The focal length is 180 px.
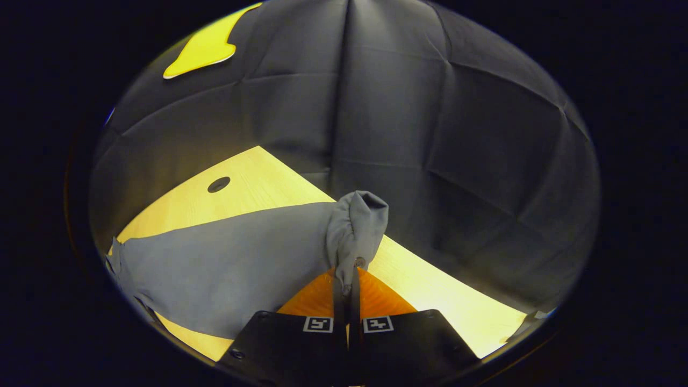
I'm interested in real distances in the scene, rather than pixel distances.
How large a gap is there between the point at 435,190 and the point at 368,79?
416mm

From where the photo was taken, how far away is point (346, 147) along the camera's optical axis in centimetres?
51.1

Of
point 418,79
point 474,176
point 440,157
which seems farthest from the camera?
point 440,157

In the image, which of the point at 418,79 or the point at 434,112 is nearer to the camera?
the point at 418,79

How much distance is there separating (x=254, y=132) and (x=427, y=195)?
0.580 metres

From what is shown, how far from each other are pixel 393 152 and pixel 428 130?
0.469 feet

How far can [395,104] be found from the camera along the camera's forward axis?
0.397 m

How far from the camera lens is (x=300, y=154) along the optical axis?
56.8 centimetres

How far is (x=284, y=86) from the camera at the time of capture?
1.220 ft

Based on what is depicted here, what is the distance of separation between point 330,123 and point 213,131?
381mm

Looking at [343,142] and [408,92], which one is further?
[343,142]

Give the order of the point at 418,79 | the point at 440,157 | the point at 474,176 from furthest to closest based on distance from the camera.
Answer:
the point at 440,157 → the point at 474,176 → the point at 418,79

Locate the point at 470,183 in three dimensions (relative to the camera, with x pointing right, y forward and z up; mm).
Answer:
(367, 408, 48)

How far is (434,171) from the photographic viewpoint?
18.70 inches

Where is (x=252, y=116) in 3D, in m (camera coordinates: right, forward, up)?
(-0.263, 0.386, 0.263)

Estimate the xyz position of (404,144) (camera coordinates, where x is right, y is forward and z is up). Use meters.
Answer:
(0.181, 0.483, 0.184)

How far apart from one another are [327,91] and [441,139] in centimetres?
39.3

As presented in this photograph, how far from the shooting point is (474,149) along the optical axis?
1.228ft

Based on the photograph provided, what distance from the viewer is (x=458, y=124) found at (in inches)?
15.07

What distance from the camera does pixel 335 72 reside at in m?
0.399

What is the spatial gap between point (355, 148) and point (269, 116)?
0.938 ft

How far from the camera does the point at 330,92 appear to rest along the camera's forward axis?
45.2cm

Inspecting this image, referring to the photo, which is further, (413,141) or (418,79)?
(413,141)
